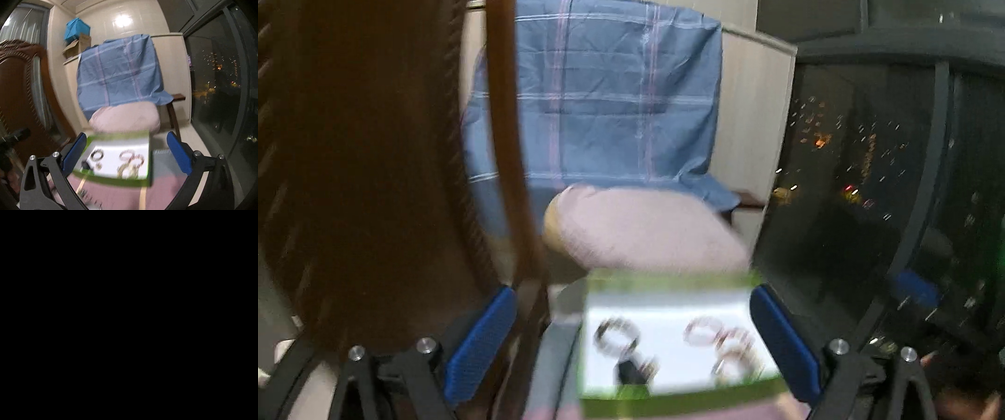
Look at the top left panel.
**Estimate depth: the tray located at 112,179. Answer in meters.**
I'd estimate 0.191 m.

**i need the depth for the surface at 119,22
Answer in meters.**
1.170 m, roughly.

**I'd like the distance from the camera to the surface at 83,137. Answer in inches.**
Roughly 3.8 in.

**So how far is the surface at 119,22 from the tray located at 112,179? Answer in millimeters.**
About 1801 mm.

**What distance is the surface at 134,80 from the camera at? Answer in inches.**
Maybe 39.3 in.

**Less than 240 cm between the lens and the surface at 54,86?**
yes

